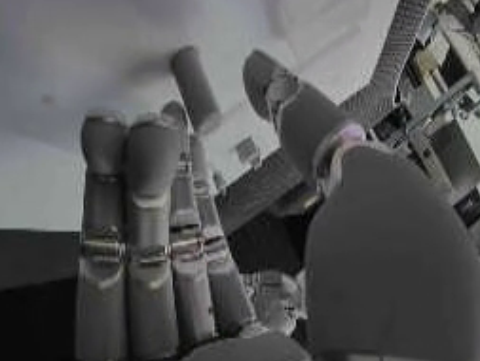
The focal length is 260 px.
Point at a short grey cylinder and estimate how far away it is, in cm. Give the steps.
Location: (198, 95)
Opposite edges: (181, 50), (210, 131)
Apparent size = √((210 − 181)² + (131 − 50)²) = 86 px
Actual size ≈ 4.0 cm
Depth = focal length × actual size / apparent size = 260 × 4.0 / 86 = 12.1 cm
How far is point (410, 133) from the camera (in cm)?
111.0
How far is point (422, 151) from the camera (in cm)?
109.4
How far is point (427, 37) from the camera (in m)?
1.093
